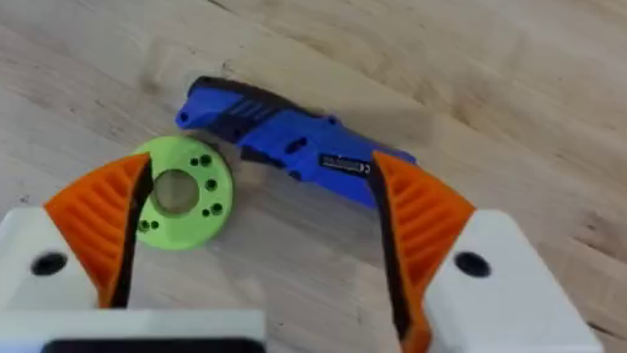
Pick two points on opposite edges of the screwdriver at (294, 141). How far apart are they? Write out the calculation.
Physical span ≈ 4.6 cm
Edge pixels: (283, 169), (307, 111)
Span in the image = √((307 - 283)² + (169 - 111)²) = 63 px
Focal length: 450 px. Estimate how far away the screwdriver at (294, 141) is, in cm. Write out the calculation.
Depth = focal length × physical span / span in the image = 450 × 4.6 / 63 = 32.9 cm
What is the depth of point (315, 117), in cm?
36.5
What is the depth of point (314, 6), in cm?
36.3
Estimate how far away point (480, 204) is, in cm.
37.2
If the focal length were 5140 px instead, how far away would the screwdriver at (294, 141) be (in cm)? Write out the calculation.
Depth = focal length × physical span / span in the image = 5140 × 4.6 / 63 = 375.3 cm
